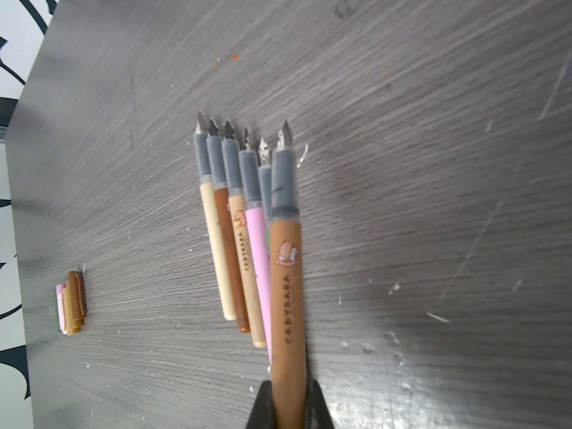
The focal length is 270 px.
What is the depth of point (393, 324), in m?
0.112
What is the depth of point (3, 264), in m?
0.649
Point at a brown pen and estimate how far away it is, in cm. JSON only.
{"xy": [214, 141], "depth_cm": 16.9}
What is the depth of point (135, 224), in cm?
25.8
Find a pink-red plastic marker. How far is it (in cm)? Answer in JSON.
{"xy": [248, 156], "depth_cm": 15.0}
